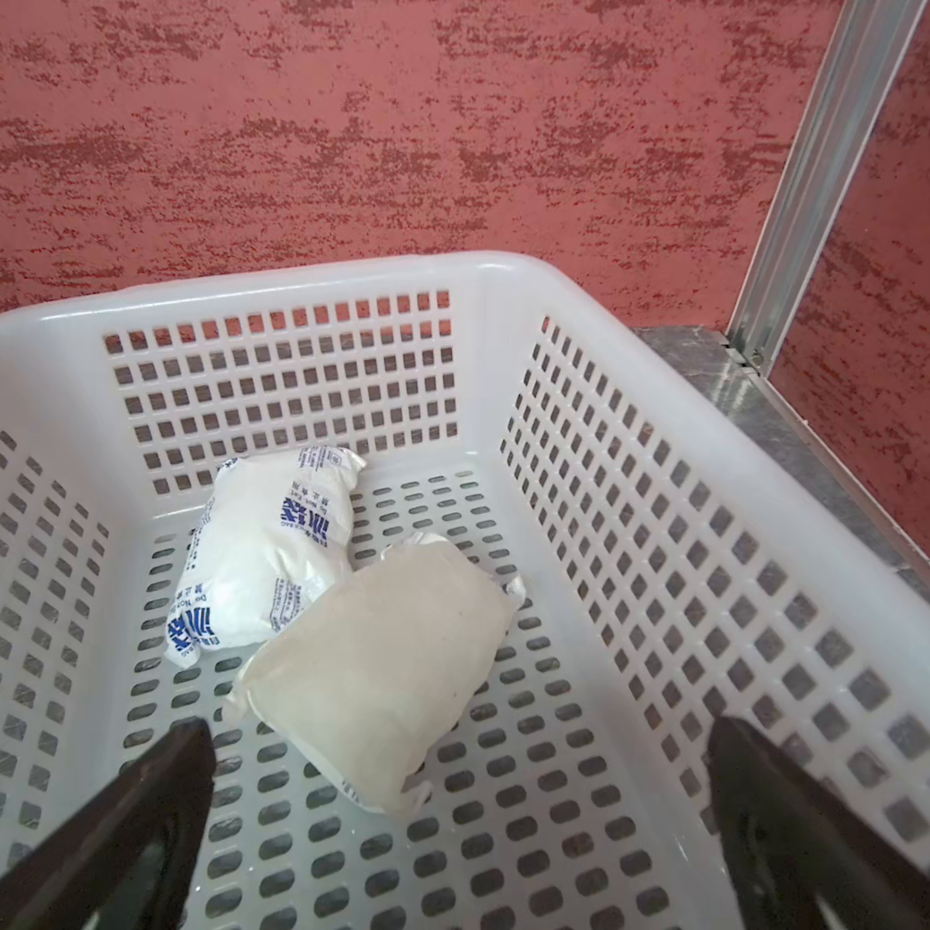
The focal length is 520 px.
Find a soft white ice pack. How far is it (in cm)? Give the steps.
Position in the image: (268, 553)
Edge pixels: (243, 645), (304, 447)
Span in pixels = sqrt((304 - 243)**2 + (645 - 447)**2) = 207 px
True span ~ 8.9 cm
Depth = focal length * true span / span in pixels = 520 * 8.9 / 207 = 22.4 cm
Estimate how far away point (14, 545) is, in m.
0.193
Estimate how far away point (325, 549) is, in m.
0.231
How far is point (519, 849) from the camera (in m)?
0.171
